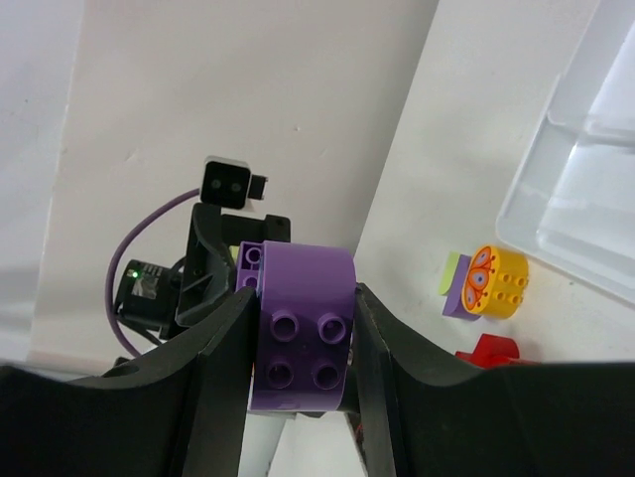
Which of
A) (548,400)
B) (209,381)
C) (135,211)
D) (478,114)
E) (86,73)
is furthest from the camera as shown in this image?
(135,211)

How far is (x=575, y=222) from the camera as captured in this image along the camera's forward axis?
0.982 ft

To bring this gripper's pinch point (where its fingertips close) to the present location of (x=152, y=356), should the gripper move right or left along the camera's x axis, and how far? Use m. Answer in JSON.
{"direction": "left", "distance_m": 0.030}

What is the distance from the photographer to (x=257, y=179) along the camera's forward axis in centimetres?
37.1

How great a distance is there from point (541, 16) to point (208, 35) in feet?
1.650

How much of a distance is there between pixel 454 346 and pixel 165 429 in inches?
15.44

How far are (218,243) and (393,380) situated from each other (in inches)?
9.08

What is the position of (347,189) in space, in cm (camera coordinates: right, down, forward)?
(5.7, -10.4, 79.0)

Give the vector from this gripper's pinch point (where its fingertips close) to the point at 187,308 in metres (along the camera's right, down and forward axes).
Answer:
(-0.091, 0.030, 0.135)

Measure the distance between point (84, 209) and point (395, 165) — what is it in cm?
55.4

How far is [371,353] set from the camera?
0.282 feet

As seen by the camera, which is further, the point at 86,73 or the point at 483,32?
the point at 86,73

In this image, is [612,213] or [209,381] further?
[612,213]

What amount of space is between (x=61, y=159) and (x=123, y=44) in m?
0.221

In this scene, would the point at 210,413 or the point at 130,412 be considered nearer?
the point at 130,412

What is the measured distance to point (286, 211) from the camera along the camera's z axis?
0.775m

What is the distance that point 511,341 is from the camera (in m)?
0.327

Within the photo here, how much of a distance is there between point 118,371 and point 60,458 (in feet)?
0.114

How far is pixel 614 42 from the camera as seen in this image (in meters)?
0.290

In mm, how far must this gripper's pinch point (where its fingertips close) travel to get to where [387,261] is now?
477

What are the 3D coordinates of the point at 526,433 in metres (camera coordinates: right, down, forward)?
(0.016, 0.015, 0.030)

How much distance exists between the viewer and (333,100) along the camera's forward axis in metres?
0.732

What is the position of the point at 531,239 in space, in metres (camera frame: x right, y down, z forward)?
(0.178, -0.001, 0.327)

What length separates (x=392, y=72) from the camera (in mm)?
737

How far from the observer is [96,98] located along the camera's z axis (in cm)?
64.9

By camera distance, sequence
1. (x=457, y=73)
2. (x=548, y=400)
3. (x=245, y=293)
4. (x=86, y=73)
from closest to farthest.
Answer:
(x=548, y=400), (x=245, y=293), (x=457, y=73), (x=86, y=73)

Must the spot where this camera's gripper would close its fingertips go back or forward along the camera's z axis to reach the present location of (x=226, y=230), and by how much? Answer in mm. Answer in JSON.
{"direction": "forward", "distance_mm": 184}
